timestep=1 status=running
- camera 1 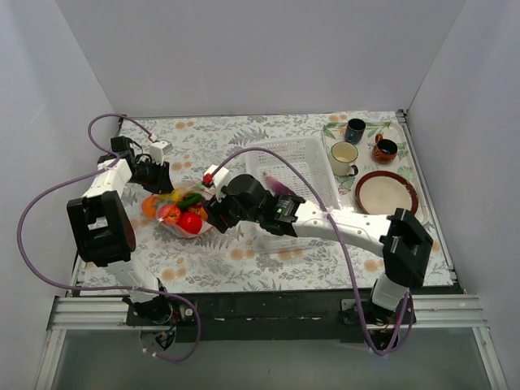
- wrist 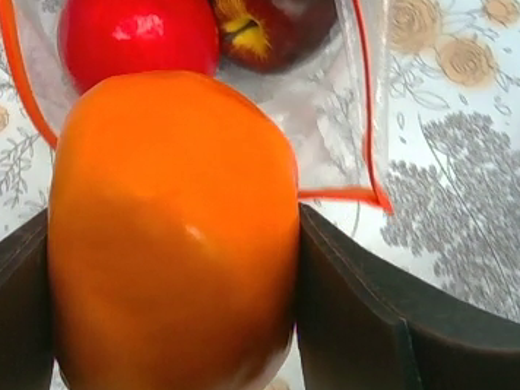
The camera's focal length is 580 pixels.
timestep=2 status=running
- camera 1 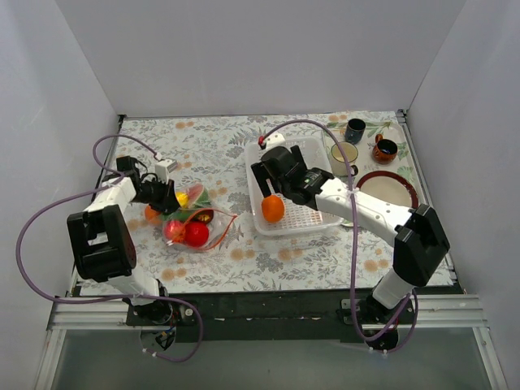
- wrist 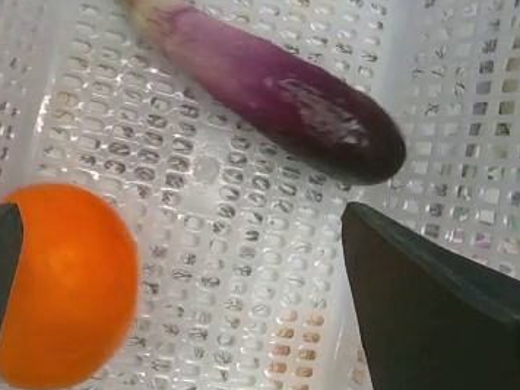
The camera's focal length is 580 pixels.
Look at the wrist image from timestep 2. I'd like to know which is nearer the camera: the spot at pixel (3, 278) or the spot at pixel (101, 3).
The spot at pixel (3, 278) is closest.
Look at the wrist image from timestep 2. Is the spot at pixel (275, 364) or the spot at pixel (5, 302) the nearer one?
the spot at pixel (5, 302)
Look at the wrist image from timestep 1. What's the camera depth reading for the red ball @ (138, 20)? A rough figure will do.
It's about 24 centimetres away.
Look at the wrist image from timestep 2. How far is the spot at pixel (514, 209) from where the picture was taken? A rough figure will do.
26 centimetres or so.
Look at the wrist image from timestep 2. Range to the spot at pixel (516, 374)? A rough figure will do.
The spot at pixel (516, 374) sits about 8 centimetres away.
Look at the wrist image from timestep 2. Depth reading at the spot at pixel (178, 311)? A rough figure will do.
About 31 centimetres from the camera.
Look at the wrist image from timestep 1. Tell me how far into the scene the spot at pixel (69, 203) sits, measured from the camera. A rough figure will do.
Approximately 11 centimetres.
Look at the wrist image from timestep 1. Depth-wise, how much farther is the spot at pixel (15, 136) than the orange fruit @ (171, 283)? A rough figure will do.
The spot at pixel (15, 136) is farther by 21 centimetres.
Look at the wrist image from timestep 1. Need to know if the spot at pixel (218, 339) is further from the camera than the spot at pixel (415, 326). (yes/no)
Yes
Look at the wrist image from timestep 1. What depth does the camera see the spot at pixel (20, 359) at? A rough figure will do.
Maybe 10 centimetres.
